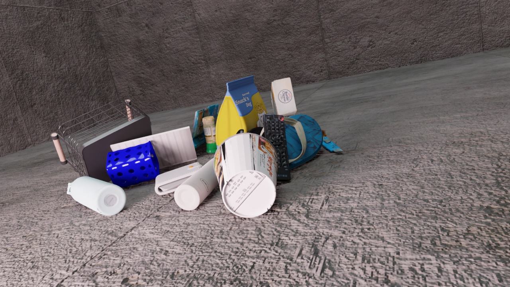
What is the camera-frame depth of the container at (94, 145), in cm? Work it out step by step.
Edge pixels: (130, 100), (71, 166)
True size across the view ≈ 25.1 cm
Size in pixels = √((130 - 71)² + (166 - 100)²) = 89 px
Focal length ≈ 370 px
Distance from the camera = focal length · true size / size in pixels = 370 · 25.1 / 89 = 104.3 cm
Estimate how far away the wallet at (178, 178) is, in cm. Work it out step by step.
Edge pixels: (155, 182), (202, 166)
True size across the view ≈ 11.5 cm
Size in pixels = √((202 - 155)² + (182 - 166)²) = 50 px
Distance from the camera = focal length · true size / size in pixels = 370 · 11.5 / 50 = 85.1 cm
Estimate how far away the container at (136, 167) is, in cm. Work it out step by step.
Edge pixels: (106, 172), (157, 158)
True size across the view ≈ 13.8 cm
Size in pixels = √((157 - 106)² + (172 - 158)²) = 53 px
Distance from the camera = focal length · true size / size in pixels = 370 · 13.8 / 53 = 96.3 cm
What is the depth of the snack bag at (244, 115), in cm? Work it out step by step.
Edge pixels: (253, 76), (217, 146)
True size across the view ≈ 21.8 cm
Size in pixels = √((253 - 217)² + (146 - 76)²) = 79 px
Distance from the camera = focal length · true size / size in pixels = 370 · 21.8 / 79 = 102.1 cm
